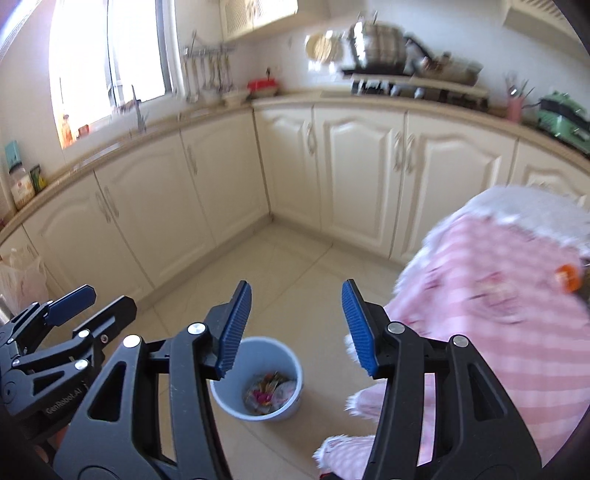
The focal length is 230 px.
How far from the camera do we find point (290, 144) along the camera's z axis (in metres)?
1.083

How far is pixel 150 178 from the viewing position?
32.68 inches

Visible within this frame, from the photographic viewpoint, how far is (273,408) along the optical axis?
21.44 inches

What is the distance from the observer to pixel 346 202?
103.6 centimetres

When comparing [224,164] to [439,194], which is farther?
[224,164]

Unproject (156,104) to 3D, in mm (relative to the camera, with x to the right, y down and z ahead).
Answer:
(-928, -811, 1131)

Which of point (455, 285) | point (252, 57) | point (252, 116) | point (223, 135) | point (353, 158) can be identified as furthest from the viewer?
point (252, 57)

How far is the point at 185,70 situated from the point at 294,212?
1.278 m

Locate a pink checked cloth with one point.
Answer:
[490, 302]

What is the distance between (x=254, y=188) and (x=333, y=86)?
2.850 ft

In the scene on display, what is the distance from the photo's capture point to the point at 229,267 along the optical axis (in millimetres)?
1218

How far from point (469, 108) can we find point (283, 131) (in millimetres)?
899

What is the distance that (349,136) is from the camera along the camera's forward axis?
848 millimetres

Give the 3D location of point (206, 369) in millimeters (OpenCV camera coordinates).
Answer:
(-31, 49, 63)

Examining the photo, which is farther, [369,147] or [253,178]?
[253,178]

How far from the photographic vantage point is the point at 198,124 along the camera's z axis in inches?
36.16

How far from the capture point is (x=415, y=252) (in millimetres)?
903

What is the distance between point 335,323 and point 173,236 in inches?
33.55
